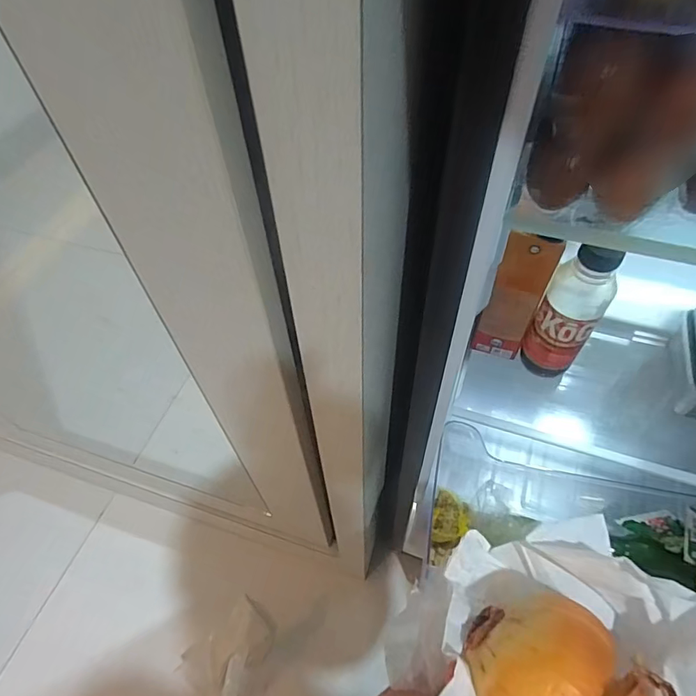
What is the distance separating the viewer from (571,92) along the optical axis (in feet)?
0.883

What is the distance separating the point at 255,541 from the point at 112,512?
0.297 meters

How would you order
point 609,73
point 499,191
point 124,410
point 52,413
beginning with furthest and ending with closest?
point 124,410 > point 52,413 > point 609,73 > point 499,191

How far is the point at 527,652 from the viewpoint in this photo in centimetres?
20.2

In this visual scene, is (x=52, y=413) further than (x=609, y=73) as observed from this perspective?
Yes

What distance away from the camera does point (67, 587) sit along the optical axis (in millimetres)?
770

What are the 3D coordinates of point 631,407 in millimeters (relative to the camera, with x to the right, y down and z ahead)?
(433, 90, 700)

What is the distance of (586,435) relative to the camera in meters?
0.771

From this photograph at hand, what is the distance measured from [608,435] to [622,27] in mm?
655

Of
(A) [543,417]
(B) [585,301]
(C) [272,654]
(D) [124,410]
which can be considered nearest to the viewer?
(B) [585,301]

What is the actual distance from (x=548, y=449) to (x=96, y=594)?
829mm

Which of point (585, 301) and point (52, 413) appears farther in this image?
point (52, 413)

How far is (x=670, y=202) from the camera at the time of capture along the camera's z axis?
0.325 meters

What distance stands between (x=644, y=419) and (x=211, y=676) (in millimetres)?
717

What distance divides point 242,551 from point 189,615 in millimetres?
112

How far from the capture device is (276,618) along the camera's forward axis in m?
0.696

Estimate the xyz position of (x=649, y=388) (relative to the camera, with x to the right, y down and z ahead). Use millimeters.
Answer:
(440, 59, 670)

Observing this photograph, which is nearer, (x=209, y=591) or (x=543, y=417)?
(x=209, y=591)

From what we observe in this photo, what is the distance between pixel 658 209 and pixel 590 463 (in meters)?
0.538

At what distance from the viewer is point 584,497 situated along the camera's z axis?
0.718 meters

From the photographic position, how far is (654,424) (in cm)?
67.6

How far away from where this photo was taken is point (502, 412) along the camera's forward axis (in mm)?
790

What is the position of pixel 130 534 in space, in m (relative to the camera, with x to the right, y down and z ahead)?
(-0.409, 0.351, 0.863)
